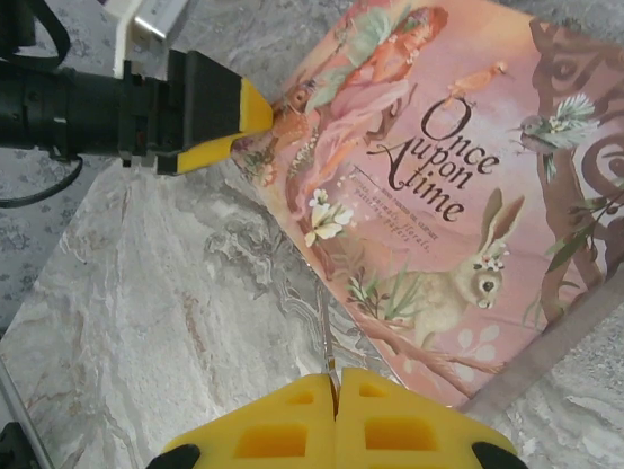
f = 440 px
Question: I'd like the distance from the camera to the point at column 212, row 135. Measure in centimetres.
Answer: 26.1

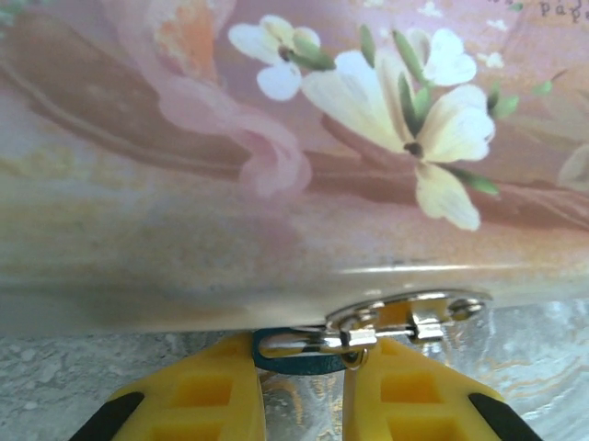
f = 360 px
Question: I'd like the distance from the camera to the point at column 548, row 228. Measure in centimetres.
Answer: 6.0

